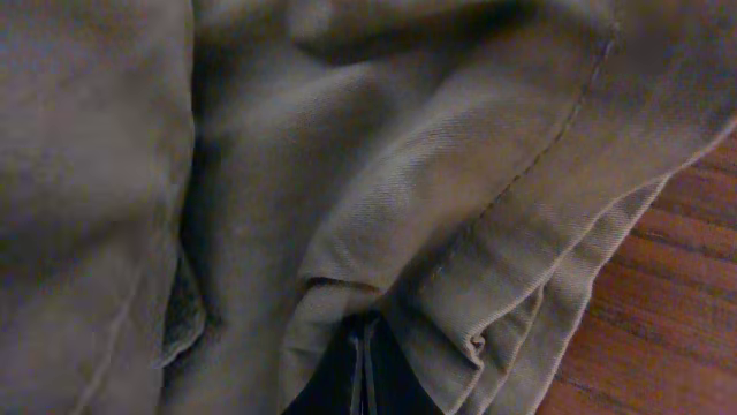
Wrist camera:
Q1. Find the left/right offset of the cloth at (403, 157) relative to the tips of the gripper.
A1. 0.4 inches right

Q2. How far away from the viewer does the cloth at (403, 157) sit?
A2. roughly 3.5 inches

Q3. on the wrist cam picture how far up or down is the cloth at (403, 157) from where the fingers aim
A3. 1.8 inches up

